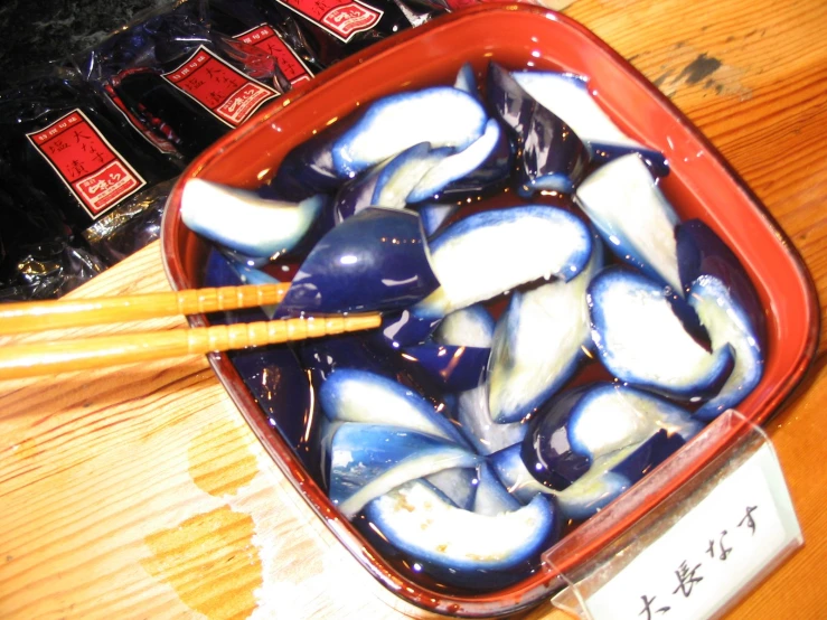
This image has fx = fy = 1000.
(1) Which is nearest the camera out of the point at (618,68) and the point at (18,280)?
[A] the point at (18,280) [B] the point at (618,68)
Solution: B
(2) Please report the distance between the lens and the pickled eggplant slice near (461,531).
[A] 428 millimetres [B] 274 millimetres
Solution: B
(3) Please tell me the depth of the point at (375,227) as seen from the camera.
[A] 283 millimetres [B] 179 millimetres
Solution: A
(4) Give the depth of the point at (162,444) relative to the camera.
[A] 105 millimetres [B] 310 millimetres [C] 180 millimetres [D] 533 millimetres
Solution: B
